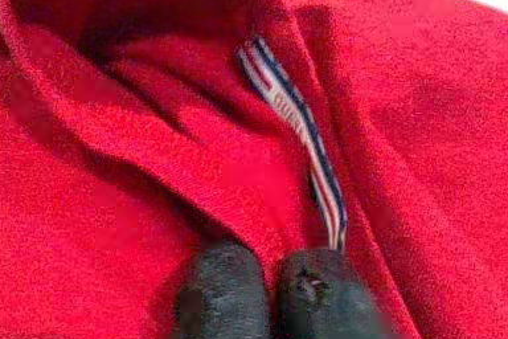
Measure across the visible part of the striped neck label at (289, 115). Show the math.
Real span ≈ 4.9 cm
Edges: (252, 38), (346, 234)
Apparent span = √((346 − 252)² + (234 − 38)²) = 217 px
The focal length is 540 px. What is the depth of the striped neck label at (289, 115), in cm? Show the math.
Depth = focal length × real span ÷ apparent span = 540 × 4.9 ÷ 217 = 12.2 cm
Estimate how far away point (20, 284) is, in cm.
8.9
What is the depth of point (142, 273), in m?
0.095
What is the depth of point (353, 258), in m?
0.106
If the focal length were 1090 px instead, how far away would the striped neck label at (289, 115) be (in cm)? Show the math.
Depth = focal length × real span ÷ apparent span = 1090 × 4.9 ÷ 217 = 24.6 cm
